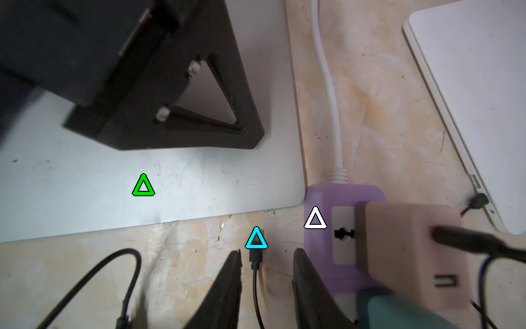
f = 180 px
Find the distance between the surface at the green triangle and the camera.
Somewhere near 0.126 m.

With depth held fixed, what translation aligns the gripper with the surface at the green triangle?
Slide 0.085 m left and 0.019 m up.

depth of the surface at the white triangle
It's roughly 0.128 m from the lens.

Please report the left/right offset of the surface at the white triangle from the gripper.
0.034 m right, roughly.

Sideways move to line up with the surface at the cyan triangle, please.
0.007 m left.

